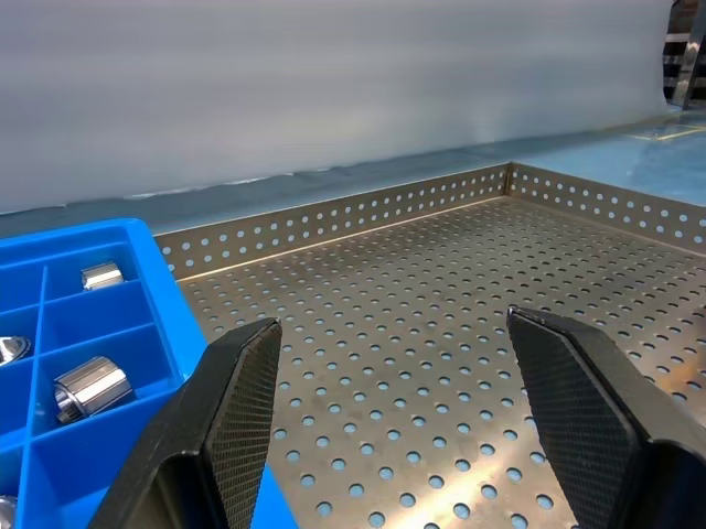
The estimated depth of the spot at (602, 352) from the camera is 2.9 inches.
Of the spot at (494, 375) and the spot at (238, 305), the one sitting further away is the spot at (238, 305).
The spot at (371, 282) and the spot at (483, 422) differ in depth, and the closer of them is the spot at (483, 422).
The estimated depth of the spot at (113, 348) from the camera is 7.8 inches.
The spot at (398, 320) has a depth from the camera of 11.4 inches.
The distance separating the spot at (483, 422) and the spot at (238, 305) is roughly 7.0 inches.
